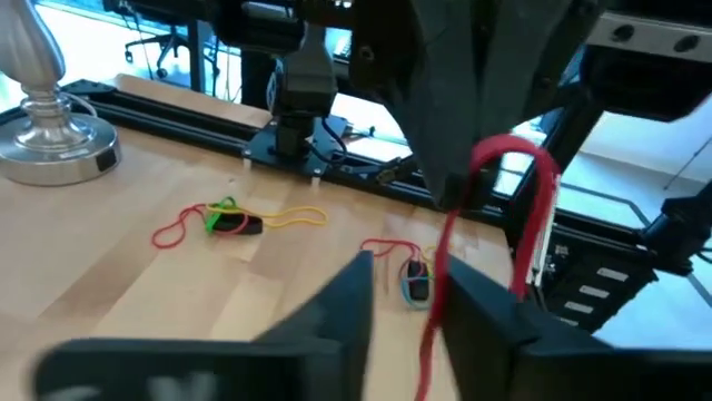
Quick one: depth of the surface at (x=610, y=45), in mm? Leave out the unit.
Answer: 122
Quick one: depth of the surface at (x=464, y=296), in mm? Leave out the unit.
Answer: 77
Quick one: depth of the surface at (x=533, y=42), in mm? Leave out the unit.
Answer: 91
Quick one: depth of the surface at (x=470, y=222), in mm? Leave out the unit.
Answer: 557
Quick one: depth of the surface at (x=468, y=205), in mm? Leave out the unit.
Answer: 79
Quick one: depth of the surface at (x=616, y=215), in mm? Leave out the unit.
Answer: 2494
